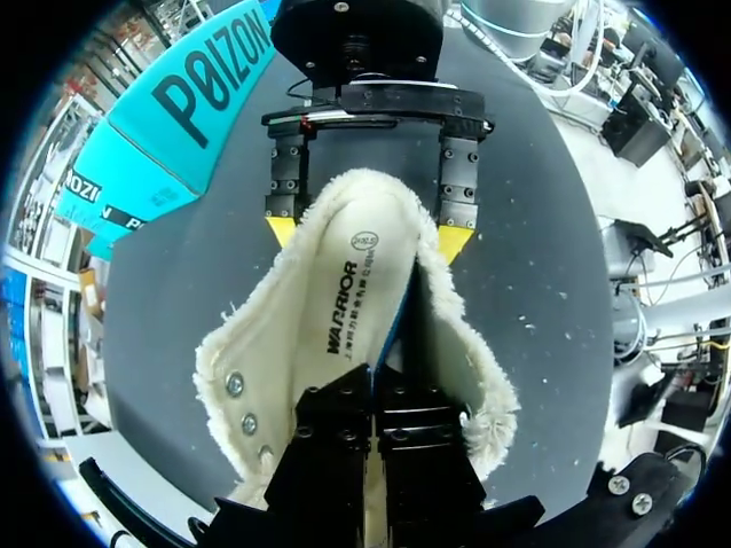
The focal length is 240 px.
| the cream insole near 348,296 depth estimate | 12 cm. |
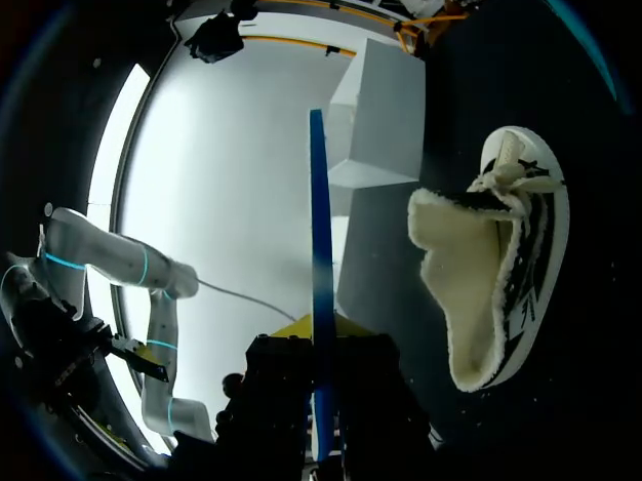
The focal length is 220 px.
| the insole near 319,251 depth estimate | 9 cm. |
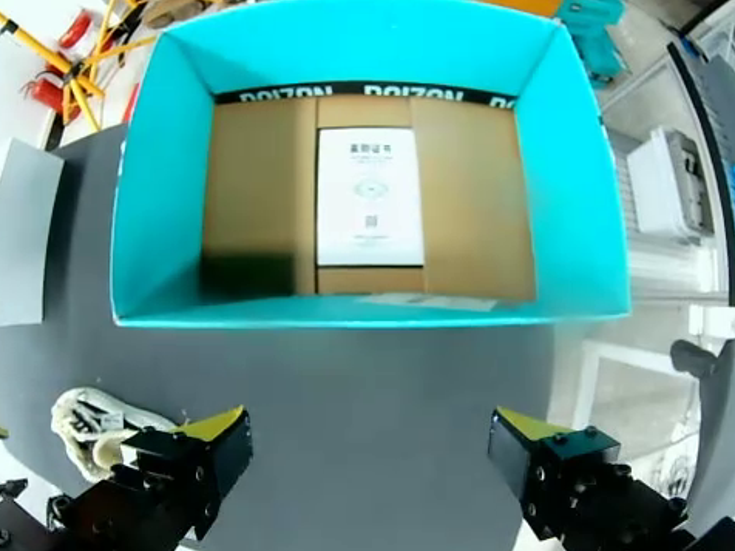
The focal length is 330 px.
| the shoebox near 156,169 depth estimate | 25 cm. |
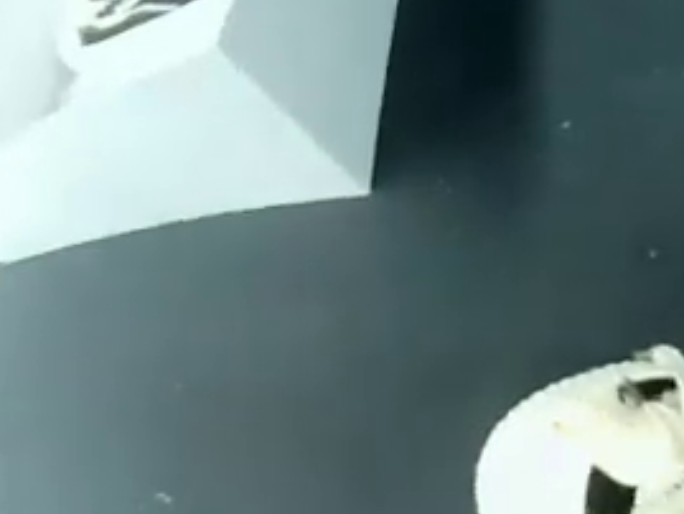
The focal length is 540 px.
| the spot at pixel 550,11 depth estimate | 29 cm. |
